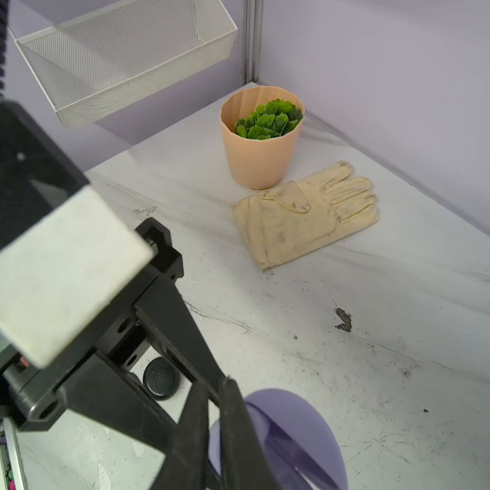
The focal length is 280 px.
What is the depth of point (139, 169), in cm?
58.4
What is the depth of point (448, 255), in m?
0.420
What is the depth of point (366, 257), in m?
0.432
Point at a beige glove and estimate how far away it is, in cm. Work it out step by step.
Location: (297, 217)
Edge pixels: (243, 239), (371, 188)
Size in the image = √((371 - 243)² + (239 - 188)²) = 138 px
True size ≈ 24.4 cm
Distance from the camera = focal length · true size / size in the image = 280 · 24.4 / 138 = 49.5 cm
